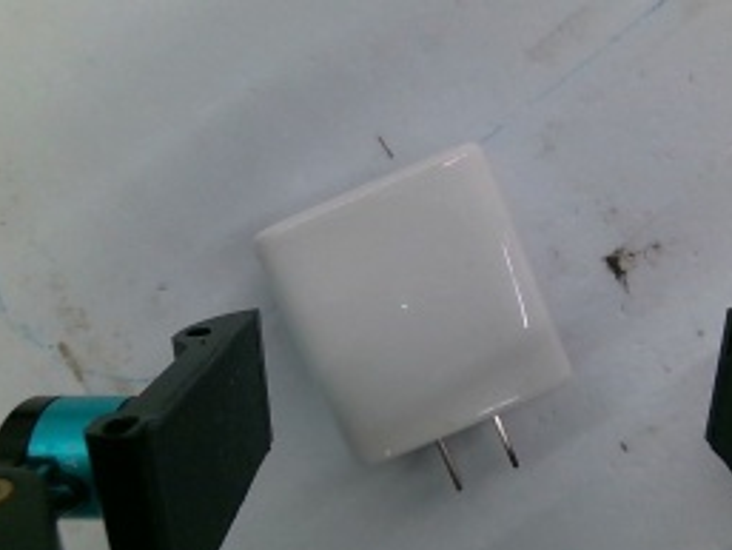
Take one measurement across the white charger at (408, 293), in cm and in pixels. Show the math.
Actual span: about 5.6 cm
Edge pixels: (362, 186), (465, 425)
Span in the image = sqrt((465 - 362)^2 + (425 - 186)^2) = 260 px
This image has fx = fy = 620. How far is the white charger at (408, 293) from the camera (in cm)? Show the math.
Depth = focal length * actual span / span in the image = 620 * 5.6 / 260 = 13.4 cm
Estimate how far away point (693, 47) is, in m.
0.129
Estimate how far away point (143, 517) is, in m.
0.070
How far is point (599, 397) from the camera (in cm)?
13.9
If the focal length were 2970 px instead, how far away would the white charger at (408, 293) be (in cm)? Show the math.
Depth = focal length * actual span / span in the image = 2970 * 5.6 / 260 = 64.0 cm
